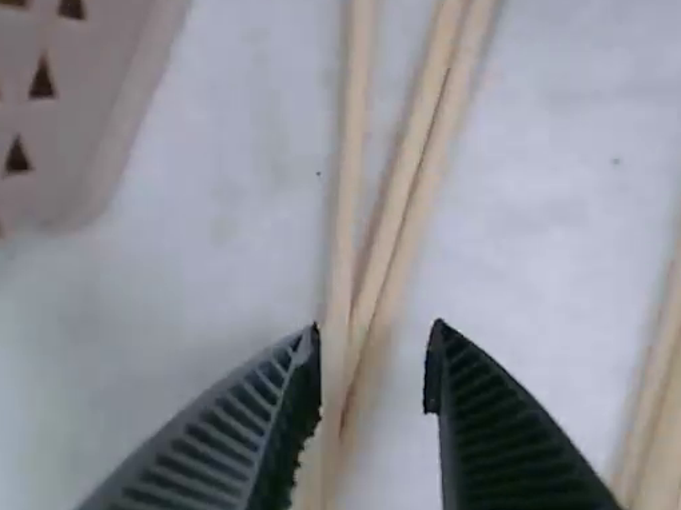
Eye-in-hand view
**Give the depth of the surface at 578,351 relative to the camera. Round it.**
0.15 m

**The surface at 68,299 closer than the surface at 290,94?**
no

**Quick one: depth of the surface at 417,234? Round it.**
0.15 m

